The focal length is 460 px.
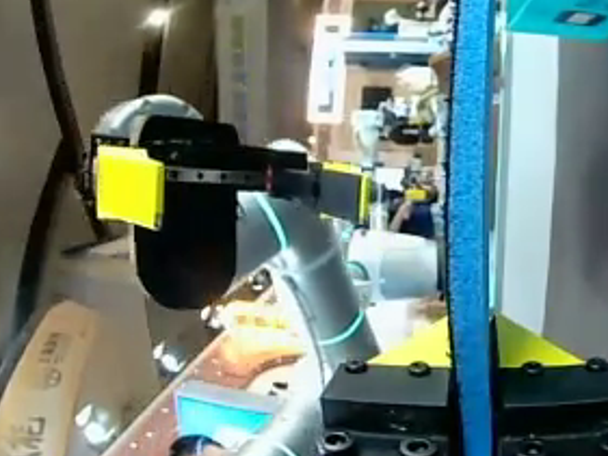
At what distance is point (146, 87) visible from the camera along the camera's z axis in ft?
22.61

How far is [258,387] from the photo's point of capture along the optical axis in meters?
4.34

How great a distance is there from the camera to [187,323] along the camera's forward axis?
18.148 ft

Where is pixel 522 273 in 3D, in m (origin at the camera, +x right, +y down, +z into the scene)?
(0.610, 0.144, 1.189)

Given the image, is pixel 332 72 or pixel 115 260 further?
pixel 332 72

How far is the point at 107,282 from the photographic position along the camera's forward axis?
18.083 feet

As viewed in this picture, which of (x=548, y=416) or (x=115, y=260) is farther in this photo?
(x=115, y=260)

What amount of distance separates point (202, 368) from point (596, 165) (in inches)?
189.46

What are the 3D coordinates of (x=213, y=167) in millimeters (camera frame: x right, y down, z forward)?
(-52, -31, 252)

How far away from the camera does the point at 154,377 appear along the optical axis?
4.90m

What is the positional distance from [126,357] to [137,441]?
1642 millimetres

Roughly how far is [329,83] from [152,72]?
9.855 feet

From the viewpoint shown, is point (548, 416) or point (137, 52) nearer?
point (548, 416)

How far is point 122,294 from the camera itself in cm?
544.0

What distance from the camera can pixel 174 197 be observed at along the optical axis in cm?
25.2

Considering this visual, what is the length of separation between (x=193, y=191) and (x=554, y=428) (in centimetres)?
22.2

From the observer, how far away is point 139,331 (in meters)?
5.19

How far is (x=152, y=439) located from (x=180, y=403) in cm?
254.9

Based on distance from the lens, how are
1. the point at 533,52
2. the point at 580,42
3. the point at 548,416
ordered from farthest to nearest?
the point at 533,52 > the point at 580,42 > the point at 548,416

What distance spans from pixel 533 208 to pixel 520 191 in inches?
2.38

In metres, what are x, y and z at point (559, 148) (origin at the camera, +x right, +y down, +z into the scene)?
(0.441, -0.135, 0.693)

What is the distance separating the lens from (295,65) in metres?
6.86

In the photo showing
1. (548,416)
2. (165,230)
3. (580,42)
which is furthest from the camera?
(580,42)
